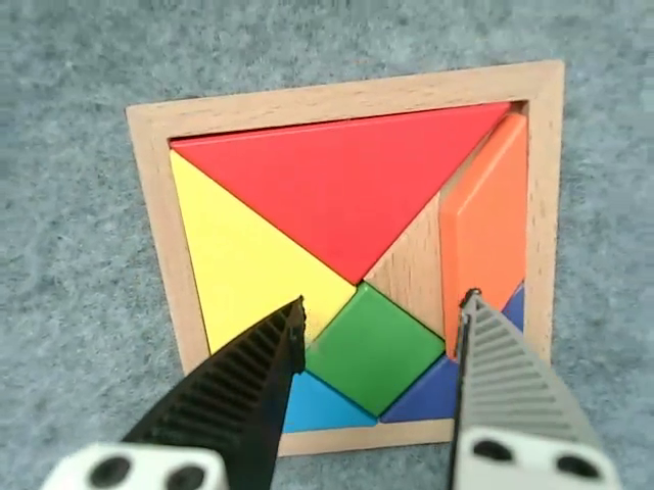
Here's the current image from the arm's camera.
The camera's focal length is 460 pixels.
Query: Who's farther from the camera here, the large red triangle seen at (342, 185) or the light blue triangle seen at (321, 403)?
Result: light blue triangle
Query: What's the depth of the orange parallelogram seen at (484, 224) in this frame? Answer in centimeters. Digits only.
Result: 13.6
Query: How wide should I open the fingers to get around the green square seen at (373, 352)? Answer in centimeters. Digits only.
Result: 3.5
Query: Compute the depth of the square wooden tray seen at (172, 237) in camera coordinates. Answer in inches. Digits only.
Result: 5.4
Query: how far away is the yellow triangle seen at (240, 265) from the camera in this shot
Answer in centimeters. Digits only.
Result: 14.0
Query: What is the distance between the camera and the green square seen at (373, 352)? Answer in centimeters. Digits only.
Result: 14.9
